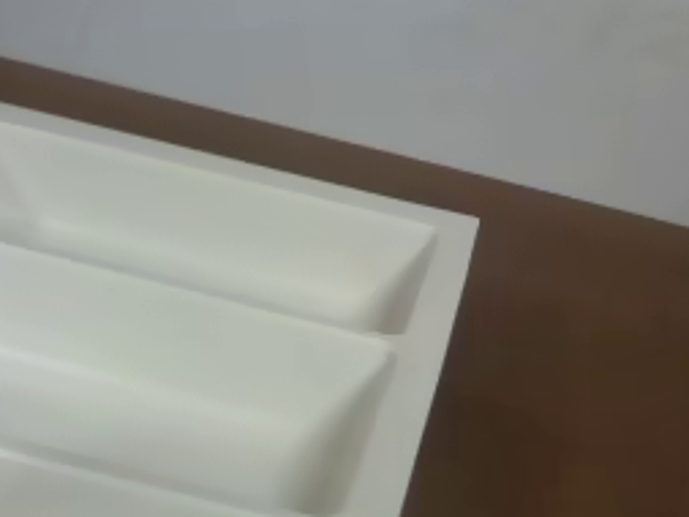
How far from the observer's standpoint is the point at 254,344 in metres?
0.356

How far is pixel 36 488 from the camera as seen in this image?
273 millimetres

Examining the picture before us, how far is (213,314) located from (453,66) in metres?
0.306

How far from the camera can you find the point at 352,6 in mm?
591

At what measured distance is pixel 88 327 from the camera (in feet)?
1.222

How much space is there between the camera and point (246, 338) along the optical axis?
1.168 ft

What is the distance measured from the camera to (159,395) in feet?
1.221

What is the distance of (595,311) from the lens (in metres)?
0.483

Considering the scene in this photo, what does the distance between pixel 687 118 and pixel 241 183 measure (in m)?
0.309

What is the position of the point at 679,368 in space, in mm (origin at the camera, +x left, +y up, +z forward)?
(-175, -58, 444)

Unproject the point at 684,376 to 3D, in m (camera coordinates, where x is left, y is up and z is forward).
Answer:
(-0.175, -0.061, 0.437)

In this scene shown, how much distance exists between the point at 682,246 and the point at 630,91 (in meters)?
0.109

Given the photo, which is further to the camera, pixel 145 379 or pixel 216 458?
pixel 145 379

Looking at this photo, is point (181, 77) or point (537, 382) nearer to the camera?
point (537, 382)

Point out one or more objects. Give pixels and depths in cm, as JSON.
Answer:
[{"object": "container", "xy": [1, 314], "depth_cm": 38.0}]

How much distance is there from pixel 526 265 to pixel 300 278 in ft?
0.474

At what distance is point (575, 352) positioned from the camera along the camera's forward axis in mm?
445

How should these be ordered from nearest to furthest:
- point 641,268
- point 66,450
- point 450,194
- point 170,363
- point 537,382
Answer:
point 66,450, point 170,363, point 537,382, point 641,268, point 450,194
